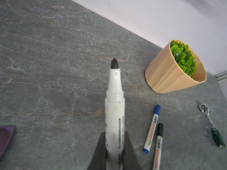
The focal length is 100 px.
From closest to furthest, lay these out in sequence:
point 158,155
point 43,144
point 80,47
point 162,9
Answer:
point 43,144, point 158,155, point 80,47, point 162,9

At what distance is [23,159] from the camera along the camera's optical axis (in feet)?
0.528

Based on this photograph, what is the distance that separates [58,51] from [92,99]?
157 millimetres

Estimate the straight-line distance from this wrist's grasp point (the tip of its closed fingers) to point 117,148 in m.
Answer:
0.030

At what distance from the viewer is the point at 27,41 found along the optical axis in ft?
0.781

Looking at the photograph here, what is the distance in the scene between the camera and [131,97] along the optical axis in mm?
295

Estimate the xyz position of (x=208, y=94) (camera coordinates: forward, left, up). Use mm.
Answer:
(484, -474, -42)

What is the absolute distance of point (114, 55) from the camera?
33.6 centimetres

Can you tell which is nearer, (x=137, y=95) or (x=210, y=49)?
(x=137, y=95)

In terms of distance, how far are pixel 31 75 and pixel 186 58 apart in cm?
39.2

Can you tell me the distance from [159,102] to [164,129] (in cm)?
8.1

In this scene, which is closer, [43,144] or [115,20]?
[43,144]

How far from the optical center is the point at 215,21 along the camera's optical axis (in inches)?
15.44

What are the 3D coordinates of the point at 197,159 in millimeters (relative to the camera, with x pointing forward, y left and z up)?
(302, -259, -215)

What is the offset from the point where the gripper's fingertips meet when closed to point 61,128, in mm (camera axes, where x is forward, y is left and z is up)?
(103, 105, -34)

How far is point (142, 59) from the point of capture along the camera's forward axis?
0.385m

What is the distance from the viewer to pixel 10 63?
0.206 m

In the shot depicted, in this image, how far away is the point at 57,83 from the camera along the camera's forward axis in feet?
0.749

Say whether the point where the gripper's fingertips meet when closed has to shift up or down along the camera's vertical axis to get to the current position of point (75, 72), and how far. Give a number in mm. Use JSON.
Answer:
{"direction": "up", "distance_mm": 80}

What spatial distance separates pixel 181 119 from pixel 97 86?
1.022 feet

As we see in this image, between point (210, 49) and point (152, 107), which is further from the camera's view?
point (210, 49)

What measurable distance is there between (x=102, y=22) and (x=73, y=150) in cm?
40.7

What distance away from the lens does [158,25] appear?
1.386 feet

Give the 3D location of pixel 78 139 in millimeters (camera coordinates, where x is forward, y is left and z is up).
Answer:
(202, 73, -107)

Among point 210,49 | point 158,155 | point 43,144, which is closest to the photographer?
point 43,144

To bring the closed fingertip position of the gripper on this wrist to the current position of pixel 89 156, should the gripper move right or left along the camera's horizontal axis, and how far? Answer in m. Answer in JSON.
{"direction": "left", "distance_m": 0.046}

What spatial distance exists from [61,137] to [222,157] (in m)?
0.535
